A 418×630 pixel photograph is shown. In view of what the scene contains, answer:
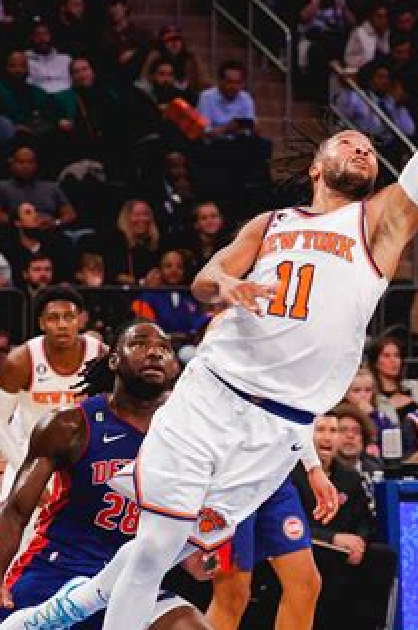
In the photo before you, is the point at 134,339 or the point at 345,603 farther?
the point at 345,603

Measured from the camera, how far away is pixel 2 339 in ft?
46.0

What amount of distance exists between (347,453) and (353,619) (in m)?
0.93

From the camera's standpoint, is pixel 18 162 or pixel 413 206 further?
pixel 18 162

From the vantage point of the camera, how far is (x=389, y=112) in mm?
19163

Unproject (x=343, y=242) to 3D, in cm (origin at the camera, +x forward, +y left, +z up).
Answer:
(730, -42, 23)

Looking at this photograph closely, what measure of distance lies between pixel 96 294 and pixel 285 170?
6.56 metres

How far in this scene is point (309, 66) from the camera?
19.9m

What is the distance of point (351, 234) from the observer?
734cm

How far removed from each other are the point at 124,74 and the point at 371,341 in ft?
12.9

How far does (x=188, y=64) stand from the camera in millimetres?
18457

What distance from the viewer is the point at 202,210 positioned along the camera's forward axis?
16.3 m

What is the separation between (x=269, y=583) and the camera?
504 inches

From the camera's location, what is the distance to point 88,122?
17.5 meters

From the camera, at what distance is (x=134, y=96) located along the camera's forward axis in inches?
699

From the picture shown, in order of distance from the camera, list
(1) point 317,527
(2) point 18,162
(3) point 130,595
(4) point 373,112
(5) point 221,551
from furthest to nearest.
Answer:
1. (4) point 373,112
2. (2) point 18,162
3. (1) point 317,527
4. (5) point 221,551
5. (3) point 130,595

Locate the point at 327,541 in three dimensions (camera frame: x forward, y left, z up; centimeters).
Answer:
(1272, -65, -123)

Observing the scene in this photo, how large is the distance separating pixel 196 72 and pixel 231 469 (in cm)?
1151

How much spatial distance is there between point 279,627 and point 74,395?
1.51m

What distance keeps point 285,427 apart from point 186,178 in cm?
996

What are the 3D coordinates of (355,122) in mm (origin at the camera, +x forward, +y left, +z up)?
(19352, -1213, 1593)

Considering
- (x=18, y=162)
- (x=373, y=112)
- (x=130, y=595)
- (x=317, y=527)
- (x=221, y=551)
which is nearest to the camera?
(x=130, y=595)

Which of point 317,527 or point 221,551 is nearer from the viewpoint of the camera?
point 221,551
